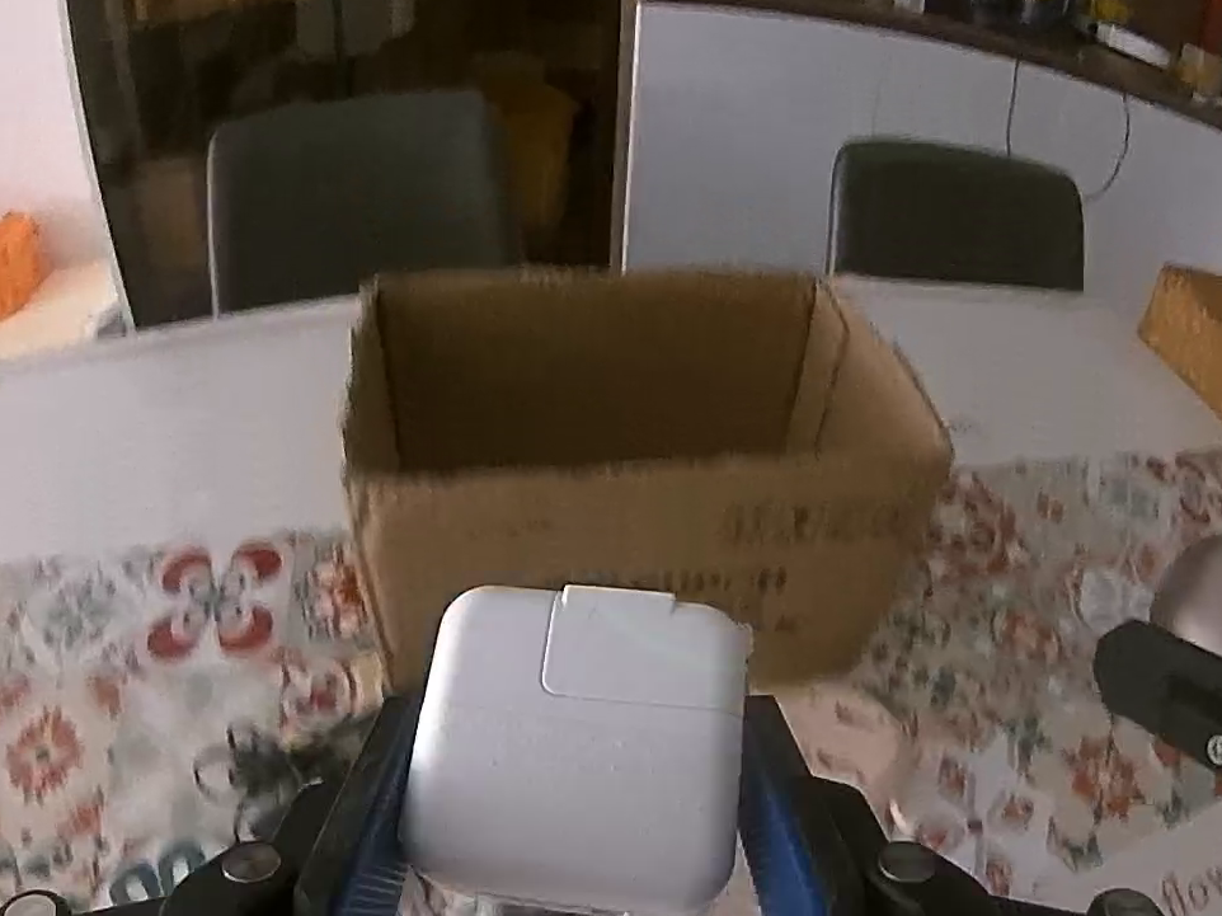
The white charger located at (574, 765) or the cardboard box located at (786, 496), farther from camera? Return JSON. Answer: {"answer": "cardboard box"}
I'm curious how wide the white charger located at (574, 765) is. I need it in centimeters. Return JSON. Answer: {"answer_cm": 4.1}
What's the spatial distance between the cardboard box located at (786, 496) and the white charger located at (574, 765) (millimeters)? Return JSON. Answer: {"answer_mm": 201}
